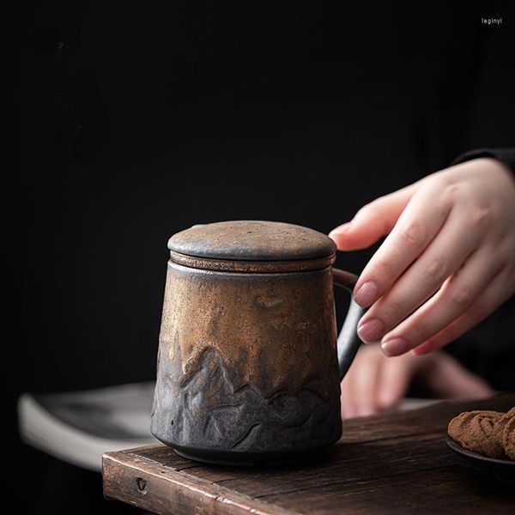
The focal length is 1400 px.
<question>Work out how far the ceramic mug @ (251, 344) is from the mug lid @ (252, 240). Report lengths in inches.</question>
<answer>2.1 in</answer>
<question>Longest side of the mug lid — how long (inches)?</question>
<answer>3.4 in</answer>
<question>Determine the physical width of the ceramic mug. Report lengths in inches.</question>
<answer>3.9 in</answer>
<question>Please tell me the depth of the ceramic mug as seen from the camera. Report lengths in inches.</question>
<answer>28.1 in</answer>
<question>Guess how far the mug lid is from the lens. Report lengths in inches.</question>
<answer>28.1 in</answer>
